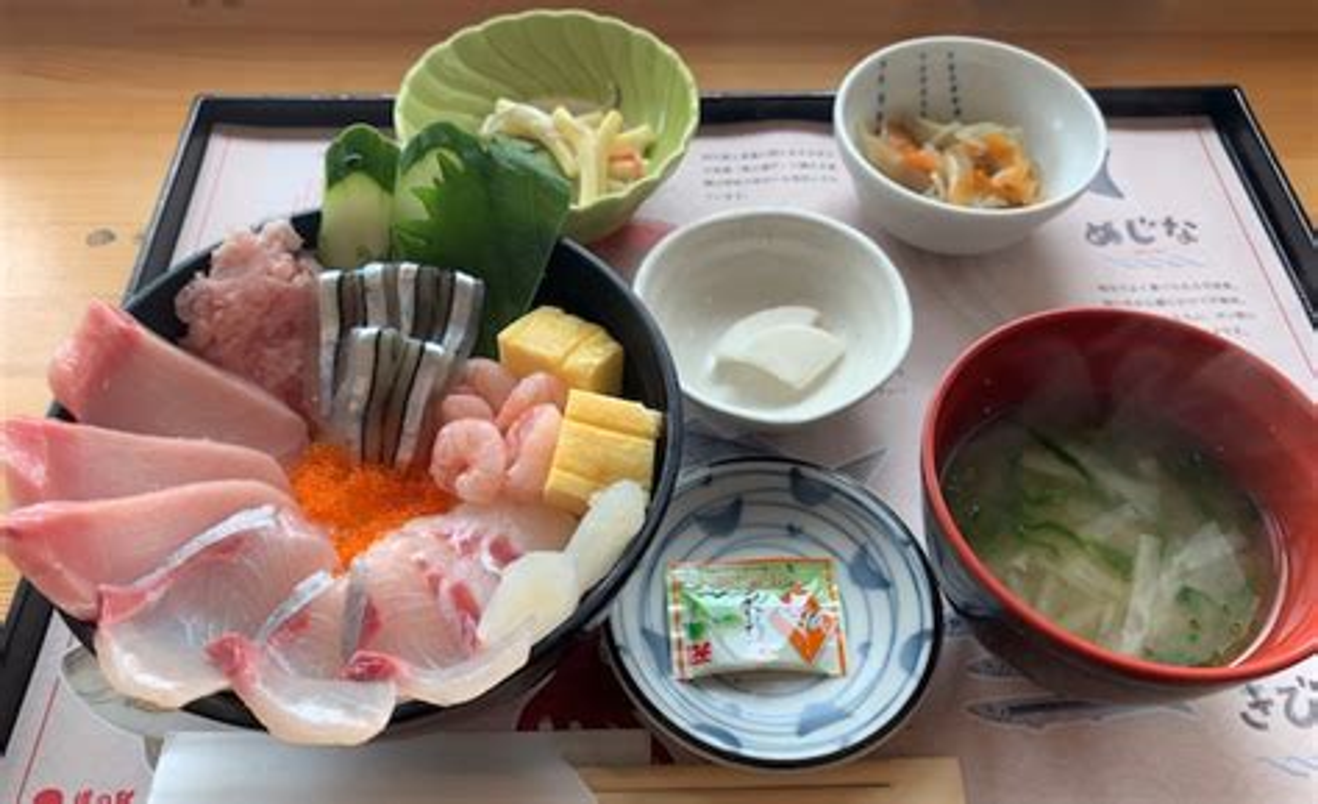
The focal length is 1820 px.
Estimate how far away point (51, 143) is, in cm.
73.3
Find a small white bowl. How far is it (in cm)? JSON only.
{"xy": [768, 279], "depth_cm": 65.5}
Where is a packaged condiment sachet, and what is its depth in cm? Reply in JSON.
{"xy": [754, 616], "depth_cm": 55.0}
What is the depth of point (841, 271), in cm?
64.3
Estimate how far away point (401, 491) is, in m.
0.552
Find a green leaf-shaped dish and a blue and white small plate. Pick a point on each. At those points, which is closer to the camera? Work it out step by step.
Green leaf-shaped dish: at (560, 79), depth ≈ 71.7 cm
Blue and white small plate: at (785, 696), depth ≈ 53.7 cm
Depths: 53.7 < 71.7
Closer: blue and white small plate
